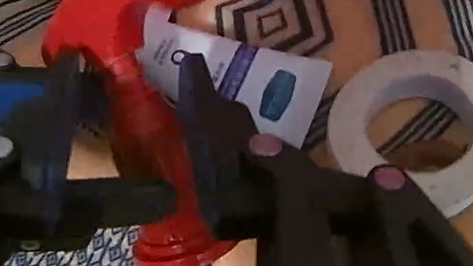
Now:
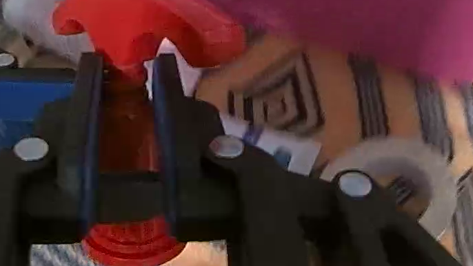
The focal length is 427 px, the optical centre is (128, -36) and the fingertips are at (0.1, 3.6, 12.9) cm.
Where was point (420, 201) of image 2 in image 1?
[463, 131]
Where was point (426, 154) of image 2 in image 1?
[463, 72]
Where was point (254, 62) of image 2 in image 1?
out of view
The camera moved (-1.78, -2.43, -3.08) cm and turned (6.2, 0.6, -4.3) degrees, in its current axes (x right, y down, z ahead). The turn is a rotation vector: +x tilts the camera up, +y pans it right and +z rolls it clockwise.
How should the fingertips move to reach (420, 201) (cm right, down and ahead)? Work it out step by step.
Same point in image 1: (463, 131)
Lens distortion: too large to triangulate
Estimated depth ≈ 12.4 cm
Right of the camera ≈ 12.0 cm
Down from the camera ≈ 9.7 cm
From the fingertips = (right, down, depth) - fingertips = (12.0, 9.7, 12.4) - (0.1, 3.6, 12.9) = (11.9, 6.1, -0.5) cm
Between the fingers? no
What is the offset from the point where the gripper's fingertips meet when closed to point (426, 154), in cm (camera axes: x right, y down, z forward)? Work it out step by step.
Same point in image 1: (463, 72)
Lens distortion: too large to triangulate
Estimated depth ≈ 12.9 cm
Right of the camera ≈ 12.1 cm
Down from the camera ≈ 7.7 cm
From the fingertips = (right, down, depth) - fingertips = (12.1, 7.7, 12.9) - (0.1, 3.6, 12.9) = (12.0, 4.1, 0.0) cm
Between the fingers? no
